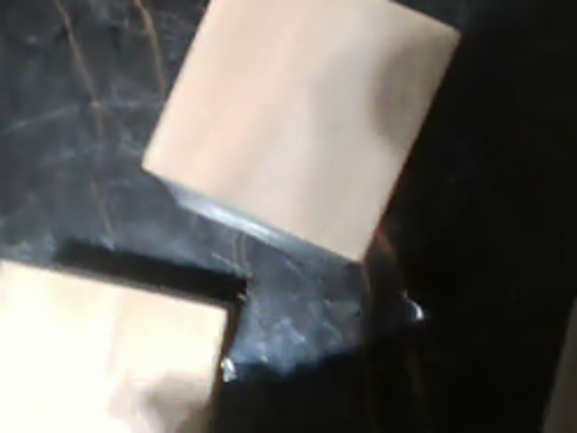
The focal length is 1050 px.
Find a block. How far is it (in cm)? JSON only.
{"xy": [312, 71], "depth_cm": 25.4}
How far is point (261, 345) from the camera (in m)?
0.315
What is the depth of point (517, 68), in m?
0.309
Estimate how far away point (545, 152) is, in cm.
31.0
